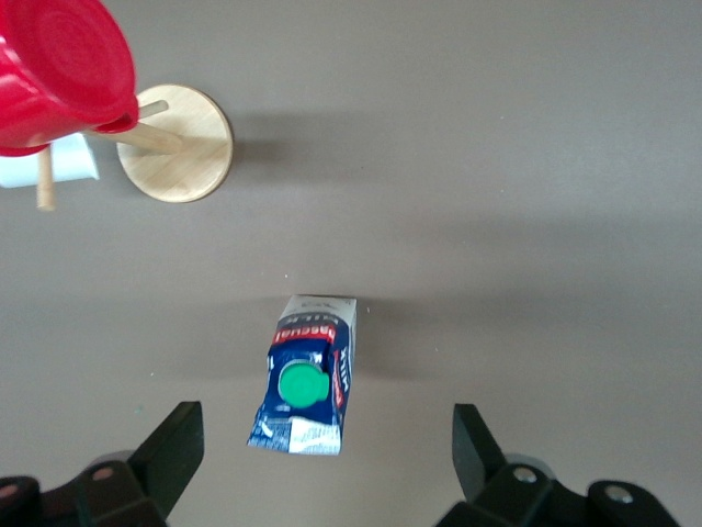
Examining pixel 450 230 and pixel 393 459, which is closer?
pixel 450 230

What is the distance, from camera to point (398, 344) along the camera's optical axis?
0.504m

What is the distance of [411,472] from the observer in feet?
1.750

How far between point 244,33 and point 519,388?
1.671ft

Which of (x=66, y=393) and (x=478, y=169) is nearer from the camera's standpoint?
(x=478, y=169)

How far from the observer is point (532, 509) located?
0.092m

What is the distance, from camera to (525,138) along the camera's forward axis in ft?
1.518

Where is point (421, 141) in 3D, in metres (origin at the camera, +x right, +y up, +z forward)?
(0.074, 0.139, 0.465)

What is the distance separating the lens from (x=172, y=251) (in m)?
0.489

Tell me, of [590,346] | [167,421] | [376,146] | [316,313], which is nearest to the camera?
[167,421]

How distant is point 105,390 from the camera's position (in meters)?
0.519

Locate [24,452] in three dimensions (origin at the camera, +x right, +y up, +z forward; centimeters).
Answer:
(-41.8, -23.4, 53.5)

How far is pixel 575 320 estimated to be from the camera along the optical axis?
49.6cm

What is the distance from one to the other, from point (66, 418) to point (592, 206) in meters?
0.680

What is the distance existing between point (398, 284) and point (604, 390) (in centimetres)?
28.3

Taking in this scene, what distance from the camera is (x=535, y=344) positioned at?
50.2cm
